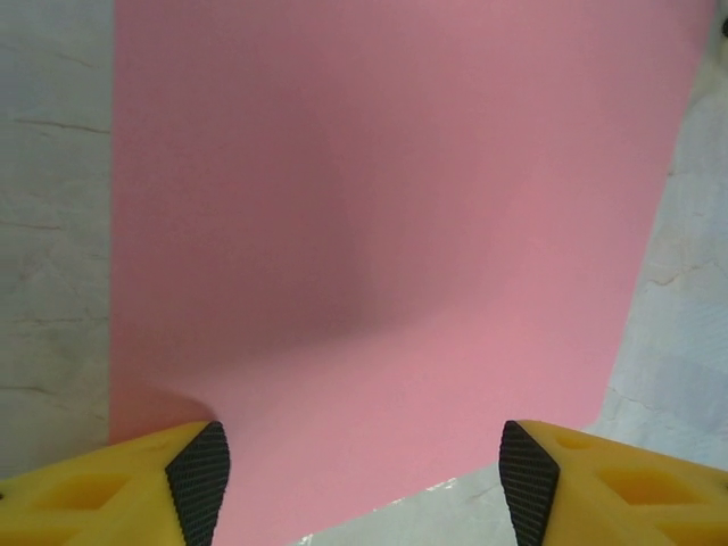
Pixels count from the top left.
The spot at pixel (61, 60) is how far from the camera (cm)? Reply in plain English.
Measured from the camera, the spot at pixel (61, 60) is 6.3 cm away.

I want to know how far the spot at pixel (374, 281) is from the camera. Measure in cm. Reply in plain English.
The distance between the lens and the spot at pixel (374, 281) is 10.5 cm.

Estimate how far from the lens the spot at pixel (346, 88) is. Measure in cm. Reply in plain English.
The depth of the spot at pixel (346, 88) is 8.8 cm.

distance camera the spot at pixel (66, 499)
Measure in cm. Reply in plain English.
By my estimate, the spot at pixel (66, 499) is 6.6 cm from the camera.

The spot at pixel (199, 122): more than 13 cm from the lens or not?
no

Determine whether the spot at pixel (23, 140) or the spot at pixel (215, 338) is closer to the camera. Reply in plain English.
Comparing the spot at pixel (23, 140) and the spot at pixel (215, 338), the smaller distance from the camera belongs to the spot at pixel (23, 140).

In the actual world, the spot at pixel (374, 281) is how far from the spot at pixel (23, 140) (cm)? Reply in plain English.
Measured in 3D, the distance from the spot at pixel (374, 281) to the spot at pixel (23, 140) is 7.0 cm.

